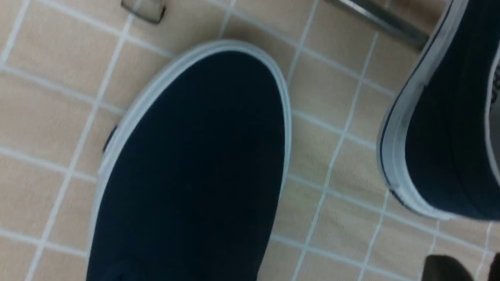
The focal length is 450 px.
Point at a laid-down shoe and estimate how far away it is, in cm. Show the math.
Position in the image: (194, 168)
Endpoints: (97, 187), (273, 216)
Apparent size = √((273 − 97)² + (216 − 187)²) = 178 px
Real size ≈ 9.8 cm
Distance = focal length × real size ÷ apparent size = 450 × 9.8 ÷ 178 = 24.8 cm
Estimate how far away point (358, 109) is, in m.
0.312
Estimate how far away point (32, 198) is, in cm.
24.5
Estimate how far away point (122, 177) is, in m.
0.234
